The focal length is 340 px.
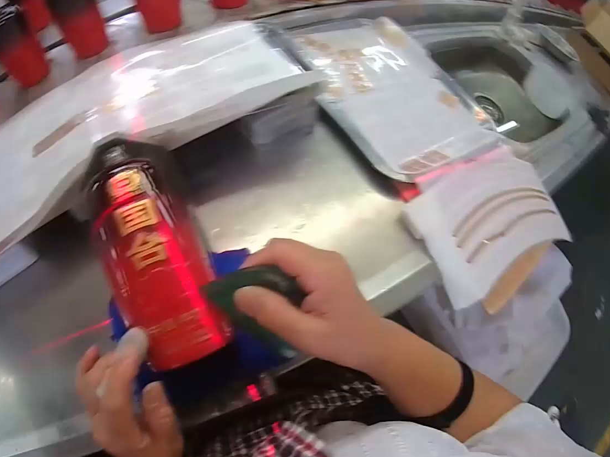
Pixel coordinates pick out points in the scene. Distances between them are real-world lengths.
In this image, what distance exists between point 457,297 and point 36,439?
0.51m

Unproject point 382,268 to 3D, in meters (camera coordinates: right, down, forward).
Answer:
(0.086, 0.043, 0.369)

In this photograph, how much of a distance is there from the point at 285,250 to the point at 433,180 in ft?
0.87

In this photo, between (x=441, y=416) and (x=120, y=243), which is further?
(x=441, y=416)

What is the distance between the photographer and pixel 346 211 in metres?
0.40

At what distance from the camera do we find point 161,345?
218 mm

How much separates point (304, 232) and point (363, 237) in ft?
0.22

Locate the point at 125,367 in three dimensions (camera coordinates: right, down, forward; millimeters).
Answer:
(-115, 91, 185)

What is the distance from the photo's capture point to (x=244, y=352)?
0.910 ft

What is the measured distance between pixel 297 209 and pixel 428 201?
161 mm

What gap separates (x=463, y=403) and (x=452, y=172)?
0.28 metres

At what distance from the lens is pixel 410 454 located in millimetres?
198

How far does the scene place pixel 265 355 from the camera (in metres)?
0.29

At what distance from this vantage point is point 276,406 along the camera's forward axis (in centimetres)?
36.0

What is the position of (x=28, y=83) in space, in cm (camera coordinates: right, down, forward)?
(-45.9, -27.3, 40.3)

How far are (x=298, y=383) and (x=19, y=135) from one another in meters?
0.52

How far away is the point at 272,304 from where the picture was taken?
0.22m

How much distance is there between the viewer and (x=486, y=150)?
0.45 meters

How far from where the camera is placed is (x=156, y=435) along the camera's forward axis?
0.632 ft
